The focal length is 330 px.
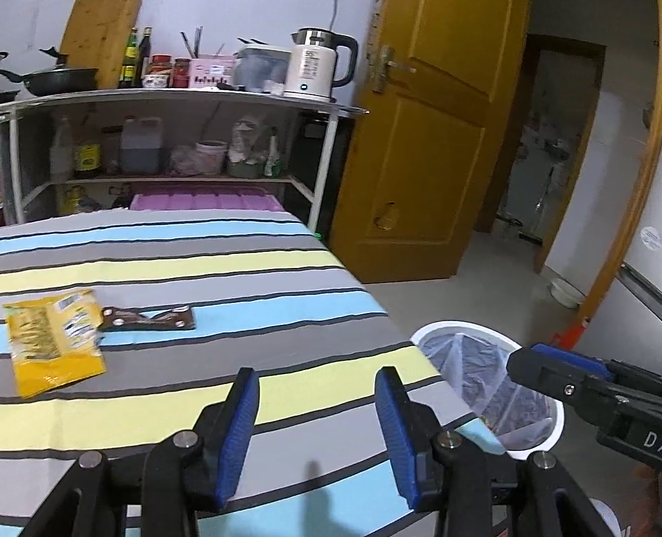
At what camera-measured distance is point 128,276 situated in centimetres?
32.1

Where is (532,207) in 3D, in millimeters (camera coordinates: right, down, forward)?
(2214, -699, 3106)

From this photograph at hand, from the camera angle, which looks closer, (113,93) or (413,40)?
(113,93)

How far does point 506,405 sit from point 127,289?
54.9 cm

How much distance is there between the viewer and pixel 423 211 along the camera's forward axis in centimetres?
139.9

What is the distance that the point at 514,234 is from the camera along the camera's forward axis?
9.718ft

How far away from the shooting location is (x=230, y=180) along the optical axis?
1.173 metres

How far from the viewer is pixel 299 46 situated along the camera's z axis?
0.826 m

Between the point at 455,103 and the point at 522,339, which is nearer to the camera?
the point at 455,103

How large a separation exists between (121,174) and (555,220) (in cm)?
273.3

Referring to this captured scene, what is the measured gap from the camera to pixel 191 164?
43.23 inches

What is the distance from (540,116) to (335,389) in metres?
3.556

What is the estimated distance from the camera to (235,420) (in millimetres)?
84

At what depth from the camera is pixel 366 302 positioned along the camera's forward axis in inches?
15.16

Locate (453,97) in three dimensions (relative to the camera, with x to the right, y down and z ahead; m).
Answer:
(0.501, -0.703, 1.155)

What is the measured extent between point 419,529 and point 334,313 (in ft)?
0.760

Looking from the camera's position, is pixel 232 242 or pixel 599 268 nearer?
pixel 232 242
